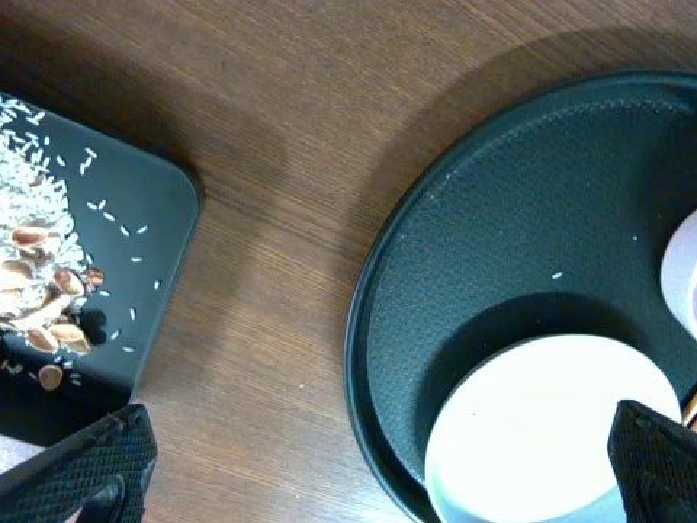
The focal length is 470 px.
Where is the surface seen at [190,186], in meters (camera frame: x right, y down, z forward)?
(-0.093, -0.044, 0.287)

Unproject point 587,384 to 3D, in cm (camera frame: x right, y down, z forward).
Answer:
(17.3, 8.9, 32.7)

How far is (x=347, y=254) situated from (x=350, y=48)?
12.4 centimetres

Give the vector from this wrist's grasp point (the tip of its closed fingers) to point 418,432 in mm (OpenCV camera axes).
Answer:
(44, 90, 243)

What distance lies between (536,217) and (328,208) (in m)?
0.14

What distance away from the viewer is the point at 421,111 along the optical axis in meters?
0.28

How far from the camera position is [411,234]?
0.986 ft

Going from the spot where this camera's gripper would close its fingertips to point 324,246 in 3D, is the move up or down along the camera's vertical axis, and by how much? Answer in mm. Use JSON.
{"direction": "up", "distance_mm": 44}

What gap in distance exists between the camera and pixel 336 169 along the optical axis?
0.960ft

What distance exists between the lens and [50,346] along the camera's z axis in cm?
30.9

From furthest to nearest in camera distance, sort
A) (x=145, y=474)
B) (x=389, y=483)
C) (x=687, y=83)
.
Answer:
(x=389, y=483)
(x=687, y=83)
(x=145, y=474)

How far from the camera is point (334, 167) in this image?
292 millimetres

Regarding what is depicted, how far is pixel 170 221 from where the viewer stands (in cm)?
29.6

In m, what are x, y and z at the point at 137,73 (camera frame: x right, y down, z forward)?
(-0.120, -0.107, 0.277)

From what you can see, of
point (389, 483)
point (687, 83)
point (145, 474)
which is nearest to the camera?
point (145, 474)

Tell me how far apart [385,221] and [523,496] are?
9.55 inches

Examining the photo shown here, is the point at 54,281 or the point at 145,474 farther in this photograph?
the point at 54,281

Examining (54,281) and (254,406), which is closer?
(54,281)

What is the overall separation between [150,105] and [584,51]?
0.26 metres

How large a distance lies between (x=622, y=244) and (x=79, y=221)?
0.35m

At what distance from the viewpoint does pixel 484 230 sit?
300 millimetres

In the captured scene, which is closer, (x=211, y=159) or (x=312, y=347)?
(x=211, y=159)

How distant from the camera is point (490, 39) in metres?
0.28

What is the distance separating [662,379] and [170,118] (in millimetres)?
360

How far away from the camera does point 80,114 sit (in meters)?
0.28

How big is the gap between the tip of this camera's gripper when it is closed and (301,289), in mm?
221

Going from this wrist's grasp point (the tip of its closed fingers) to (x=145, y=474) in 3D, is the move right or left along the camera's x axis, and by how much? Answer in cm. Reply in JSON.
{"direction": "left", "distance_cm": 4.7}
